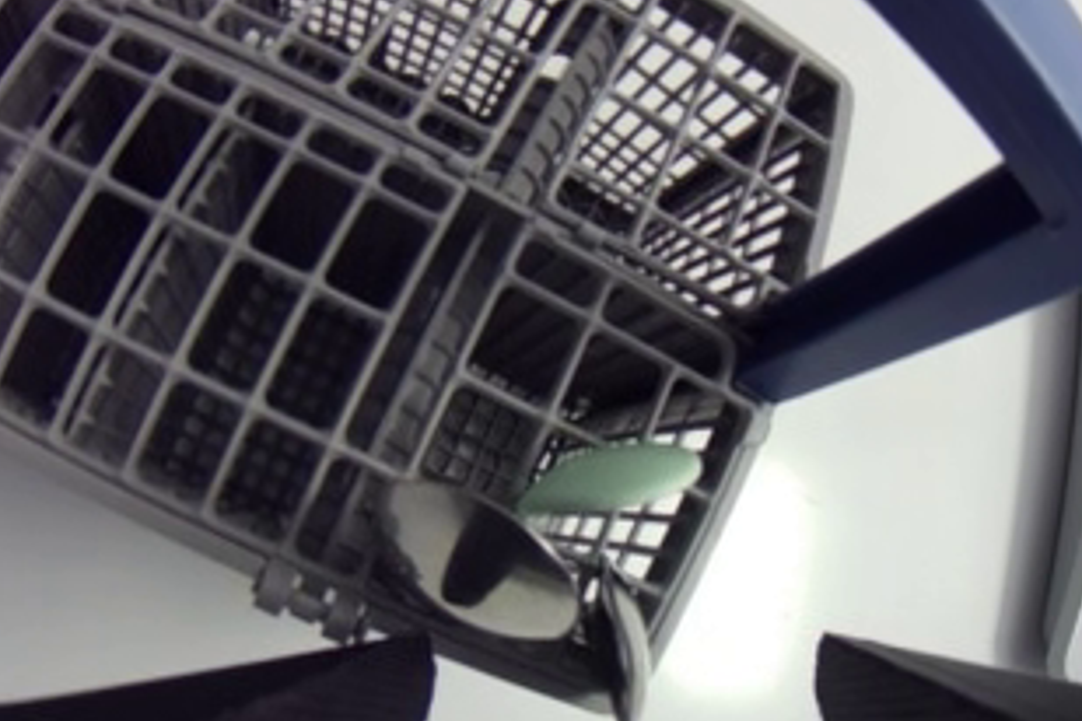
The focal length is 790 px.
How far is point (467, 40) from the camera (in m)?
0.133
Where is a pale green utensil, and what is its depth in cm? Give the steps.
Location: (614, 477)
Endpoints: (527, 492), (700, 464)
Span in the image = sqrt((700 - 527)^2 + (492 - 464)^2) = 175 px
Actual span ≈ 2.7 cm
Distance from the camera = focal length * actual span / span in the image = 790 * 2.7 / 175 = 12.2 cm
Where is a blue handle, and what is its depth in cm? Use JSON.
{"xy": [996, 253], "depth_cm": 8.4}
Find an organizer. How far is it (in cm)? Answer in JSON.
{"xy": [383, 348], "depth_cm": 12.4}
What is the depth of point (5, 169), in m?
0.101
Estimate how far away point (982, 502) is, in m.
0.337
